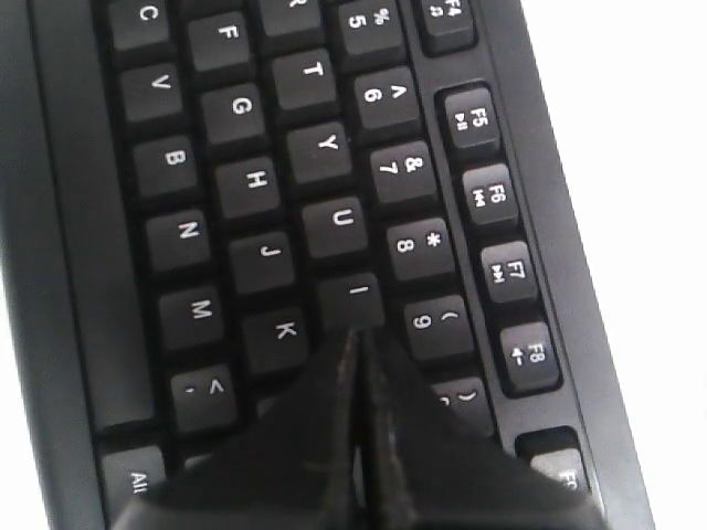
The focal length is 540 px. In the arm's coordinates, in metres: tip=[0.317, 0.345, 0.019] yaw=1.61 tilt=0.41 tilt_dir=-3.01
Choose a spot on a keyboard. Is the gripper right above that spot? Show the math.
Keyboard: pixel (310, 168)
Spot straight below the gripper: (359, 385)
Gap right in the image ~ -0.013 m
Gap up in the image ~ 0.053 m
Image right, in the arm's axes = (cos(yaw), sin(yaw)) = (cos(1.61), sin(1.61)) = (-0.039, 0.999)
Image up, in the arm's axes = (-sin(yaw), cos(yaw)) = (-0.999, -0.039)
Move = gap right * image right + gap up * image up = -0.013 * (-0.039, 0.999) + 0.053 * (-0.999, -0.039) = (-0.052, -0.015) m
Target = tip + move = (0.317, 0.345) + (-0.052, -0.015) = (0.265, 0.330) m
Distance to move = sqrt((-0.052)**2 + (-0.015)**2) = 0.054 m
Lined up (within 0.02 m)? 0.054 >= 0.02, so no
